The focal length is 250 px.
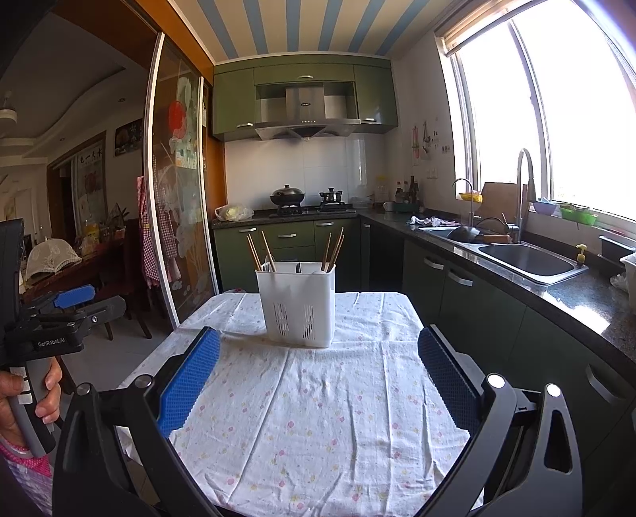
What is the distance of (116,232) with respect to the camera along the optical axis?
1.812m

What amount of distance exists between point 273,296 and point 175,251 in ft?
3.990

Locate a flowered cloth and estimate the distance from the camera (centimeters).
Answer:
(318, 417), 29.8 centimeters

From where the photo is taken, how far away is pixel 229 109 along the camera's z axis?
182.8cm

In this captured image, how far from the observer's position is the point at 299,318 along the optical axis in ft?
1.486

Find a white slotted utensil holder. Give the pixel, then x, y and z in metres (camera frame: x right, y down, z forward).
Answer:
(297,303), at (-0.034, 0.074, 0.443)

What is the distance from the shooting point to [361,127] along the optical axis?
2118mm

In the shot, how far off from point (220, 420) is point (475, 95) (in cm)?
200.0

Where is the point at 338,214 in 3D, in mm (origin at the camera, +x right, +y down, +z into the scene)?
(191, -402, 2021)

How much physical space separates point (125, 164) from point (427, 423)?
341.2 cm

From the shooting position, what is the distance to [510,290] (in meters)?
0.481

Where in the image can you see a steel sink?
(528, 258)

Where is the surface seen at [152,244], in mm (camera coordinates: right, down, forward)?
(-869, -98, 1094)

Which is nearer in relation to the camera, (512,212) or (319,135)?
(512,212)

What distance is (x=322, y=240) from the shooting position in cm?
207.6

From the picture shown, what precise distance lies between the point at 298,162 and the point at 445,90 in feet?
5.248

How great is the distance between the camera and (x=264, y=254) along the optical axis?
2.070m

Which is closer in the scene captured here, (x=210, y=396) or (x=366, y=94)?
(x=210, y=396)

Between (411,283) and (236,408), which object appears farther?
(411,283)

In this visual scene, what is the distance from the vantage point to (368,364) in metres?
0.406
